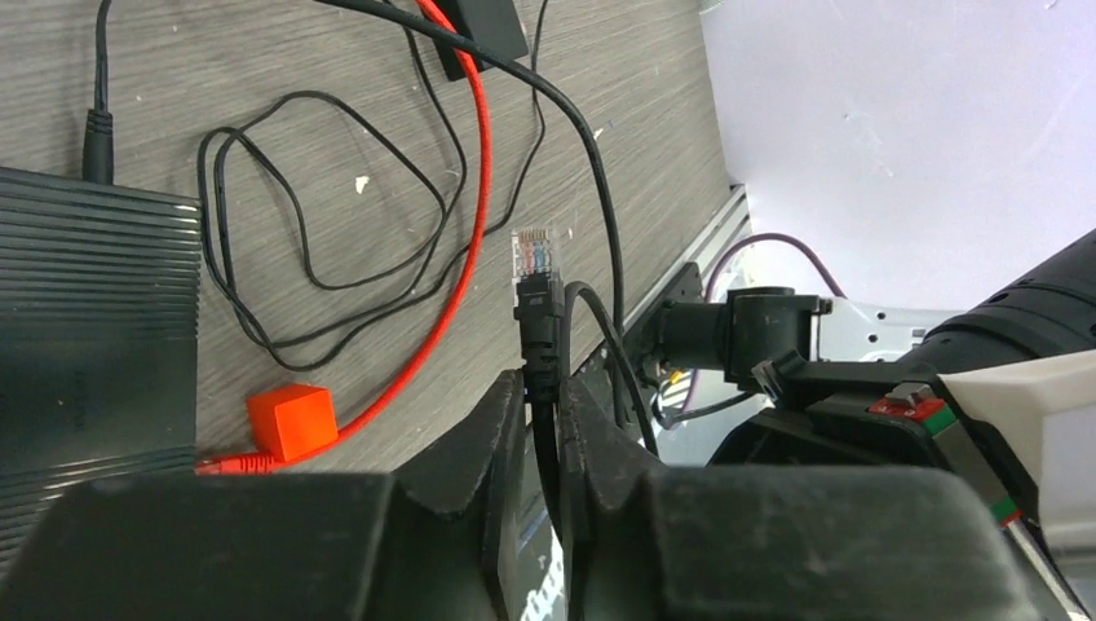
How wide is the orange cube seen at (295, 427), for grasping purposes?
3.3 centimetres.

